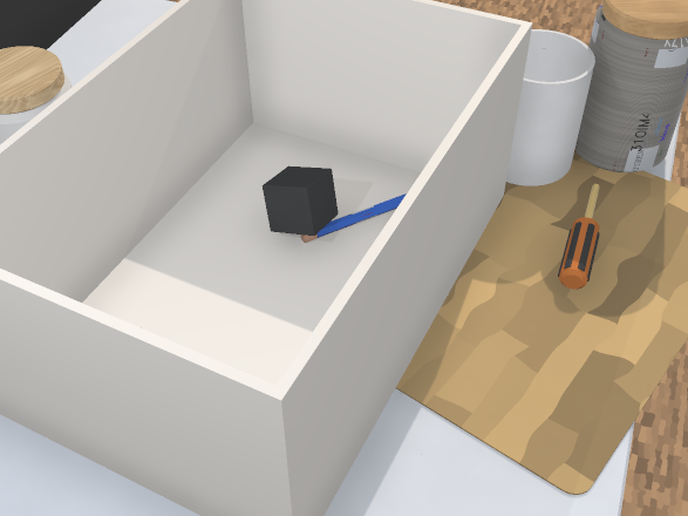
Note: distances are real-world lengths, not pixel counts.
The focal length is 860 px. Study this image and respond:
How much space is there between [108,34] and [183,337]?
1.547ft

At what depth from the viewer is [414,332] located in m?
0.613

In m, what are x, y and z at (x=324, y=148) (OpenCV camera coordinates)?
(-0.019, -0.103, 0.807)

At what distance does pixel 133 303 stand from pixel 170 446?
199 millimetres

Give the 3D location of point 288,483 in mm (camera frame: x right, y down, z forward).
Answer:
(-29, 120, 457)

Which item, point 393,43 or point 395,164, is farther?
point 395,164

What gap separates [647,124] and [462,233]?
0.691 ft

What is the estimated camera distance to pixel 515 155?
0.752 meters

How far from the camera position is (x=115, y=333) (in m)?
0.437

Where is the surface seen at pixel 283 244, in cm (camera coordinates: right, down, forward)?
(-5.1, -1.1, 71.6)

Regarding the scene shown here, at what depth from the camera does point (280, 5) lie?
72.8cm

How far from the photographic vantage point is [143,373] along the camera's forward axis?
452mm

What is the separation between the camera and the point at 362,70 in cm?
73.4

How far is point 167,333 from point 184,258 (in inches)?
3.17

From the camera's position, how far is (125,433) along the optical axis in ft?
1.692

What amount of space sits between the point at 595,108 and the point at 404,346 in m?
0.299

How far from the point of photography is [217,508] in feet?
1.723

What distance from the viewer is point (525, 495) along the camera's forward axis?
0.559 metres

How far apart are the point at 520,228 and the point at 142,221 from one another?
1.049 feet
